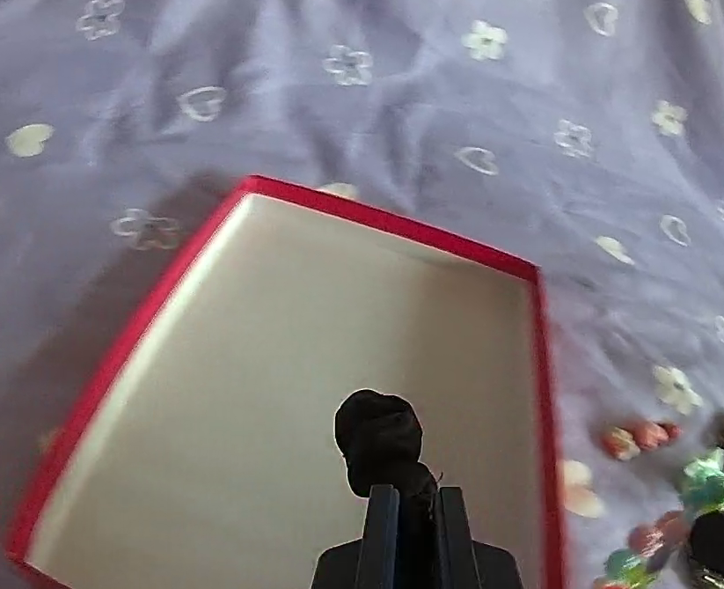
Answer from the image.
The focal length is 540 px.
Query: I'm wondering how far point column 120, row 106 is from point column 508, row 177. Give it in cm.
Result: about 33.5 centimeters
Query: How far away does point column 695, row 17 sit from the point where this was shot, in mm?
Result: about 493 millimeters
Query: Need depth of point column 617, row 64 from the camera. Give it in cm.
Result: about 52.5 centimeters
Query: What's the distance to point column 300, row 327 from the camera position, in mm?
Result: about 304 millimeters
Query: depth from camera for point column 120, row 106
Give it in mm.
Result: about 395 millimeters
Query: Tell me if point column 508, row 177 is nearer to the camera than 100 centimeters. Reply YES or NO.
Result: YES
